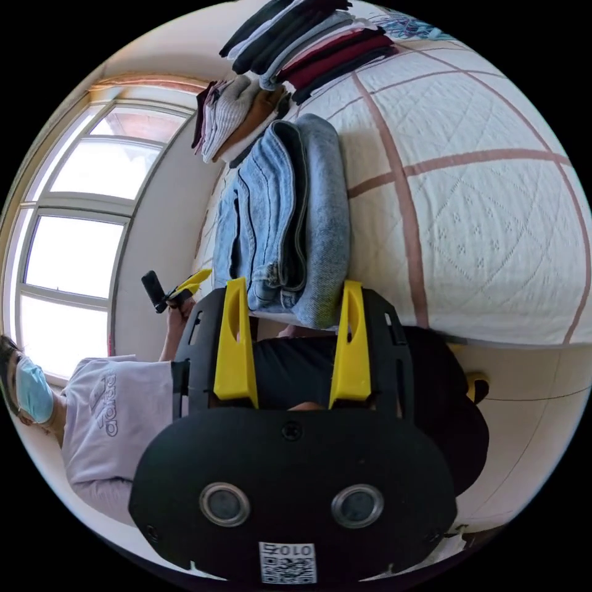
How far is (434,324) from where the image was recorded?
149 mm

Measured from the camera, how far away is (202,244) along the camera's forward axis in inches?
36.25

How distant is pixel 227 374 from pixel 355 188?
212mm

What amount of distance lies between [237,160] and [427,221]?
86.0 cm

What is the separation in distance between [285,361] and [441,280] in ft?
0.787

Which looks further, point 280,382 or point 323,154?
point 280,382

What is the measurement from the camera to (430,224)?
111mm

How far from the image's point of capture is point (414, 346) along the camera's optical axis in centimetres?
16.9

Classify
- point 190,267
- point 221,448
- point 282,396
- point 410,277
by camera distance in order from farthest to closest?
point 190,267, point 282,396, point 410,277, point 221,448

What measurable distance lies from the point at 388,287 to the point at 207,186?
62.62 inches

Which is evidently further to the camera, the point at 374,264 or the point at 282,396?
the point at 282,396

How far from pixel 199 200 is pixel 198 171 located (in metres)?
0.286

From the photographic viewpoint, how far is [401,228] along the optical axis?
0.133 meters

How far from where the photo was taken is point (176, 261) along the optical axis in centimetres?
107.7

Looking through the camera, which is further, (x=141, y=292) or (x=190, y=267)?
(x=190, y=267)

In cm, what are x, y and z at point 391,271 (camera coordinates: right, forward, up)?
(9.2, 14.9, 3.0)

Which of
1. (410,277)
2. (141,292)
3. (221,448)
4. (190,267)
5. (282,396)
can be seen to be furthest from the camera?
(190,267)

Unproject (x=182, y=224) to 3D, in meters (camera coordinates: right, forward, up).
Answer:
(-0.869, 1.070, 0.599)

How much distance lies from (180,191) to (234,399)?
1.592 m

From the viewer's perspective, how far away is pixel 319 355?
24.8cm

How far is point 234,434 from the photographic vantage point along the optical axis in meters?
0.042

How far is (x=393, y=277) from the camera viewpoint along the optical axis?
0.150m

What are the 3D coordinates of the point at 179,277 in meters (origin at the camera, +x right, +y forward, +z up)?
(-0.866, 1.099, 0.192)
